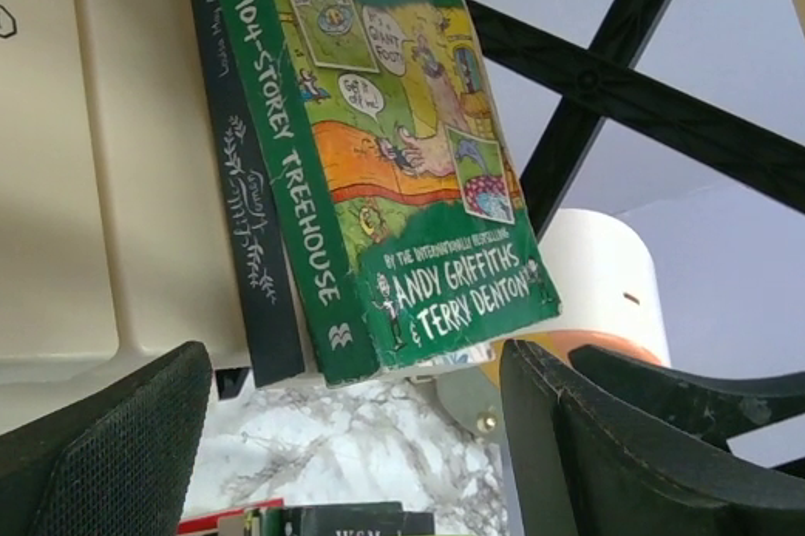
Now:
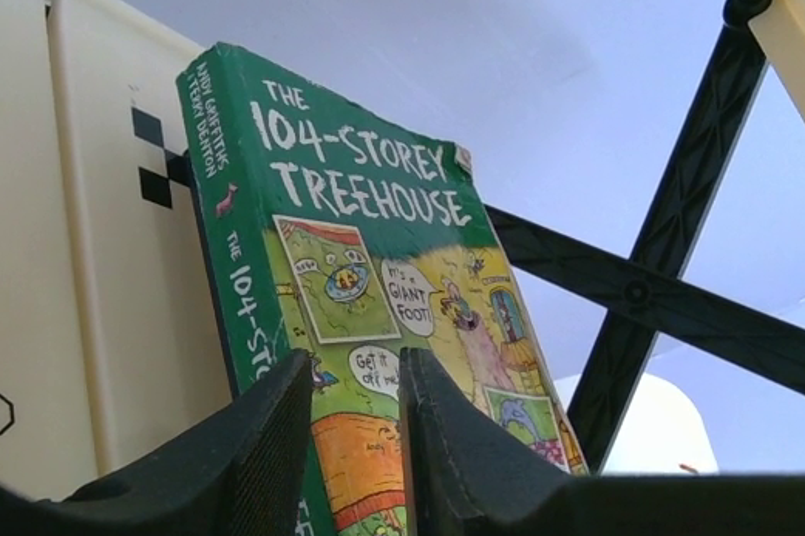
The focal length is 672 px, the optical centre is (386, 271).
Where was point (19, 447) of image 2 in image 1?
[18, 52]
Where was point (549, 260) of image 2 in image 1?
[514, 50]
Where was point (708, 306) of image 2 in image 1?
[650, 94]
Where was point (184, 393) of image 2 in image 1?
[162, 66]
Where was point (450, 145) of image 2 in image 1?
out of view
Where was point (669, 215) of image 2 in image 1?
[630, 12]
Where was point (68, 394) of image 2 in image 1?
[61, 32]
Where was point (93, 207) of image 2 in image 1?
out of view
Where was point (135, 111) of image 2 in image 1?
out of view
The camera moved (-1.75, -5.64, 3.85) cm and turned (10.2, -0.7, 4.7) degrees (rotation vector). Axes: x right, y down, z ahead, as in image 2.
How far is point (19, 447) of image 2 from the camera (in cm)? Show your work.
In image 1: (18, 52)
Lens distortion: small
Corrected for the turn = (18, 52) rotated by (-10.2, 0.7, -4.7) degrees = (31, 208)
Shift in y = 208 − 447 = -239 px
Pixels from centre = 208 − 271 = -63 px
Depth = (focal length × move down − pixels from centre × move ahead) / shift = (672 × (-5.64) − (-63) × 3.85) / (-239) = (-3790.08 − (-242.55)) / (-239) = -3547.53 / (-239) = 14.8 cm
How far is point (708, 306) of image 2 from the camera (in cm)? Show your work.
In image 1: (650, 94)
Lens distortion: small
Corrected for the turn = (650, 94) rotated by (-10.2, 0.7, -4.7) degrees = (641, 196)
Shift in y = 196 − 306 = -110 px
Pixels from centre = 196 − 271 = -75 px
Depth = (focal length × move down − pixels from centre × move ahead) / shift = (672 × (-5.64) − (-75) × 3.85) / (-110) = (-3790.08 − (-288.75)) / (-110) = -3501.33 / (-110) = 31.8 cm
